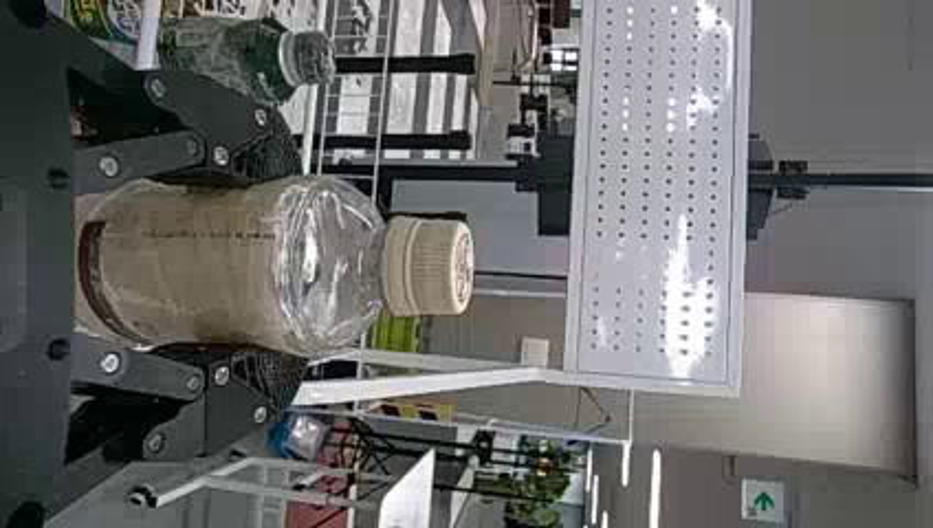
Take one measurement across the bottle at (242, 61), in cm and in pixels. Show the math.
Real span ≈ 14.6 cm
Endpoints: (161, 61), (333, 61)
Span in pixels = 333 - 161 = 172 px
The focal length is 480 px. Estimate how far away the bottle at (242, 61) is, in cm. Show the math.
Distance = focal length × real span / span in pixels = 480 × 14.6 / 172 = 40.7 cm
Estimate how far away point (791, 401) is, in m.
1.950
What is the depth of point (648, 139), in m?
0.552
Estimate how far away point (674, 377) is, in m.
0.528
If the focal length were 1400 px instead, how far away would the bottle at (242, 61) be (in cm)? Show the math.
Distance = focal length × real span / span in pixels = 1400 × 14.6 / 172 = 118.8 cm
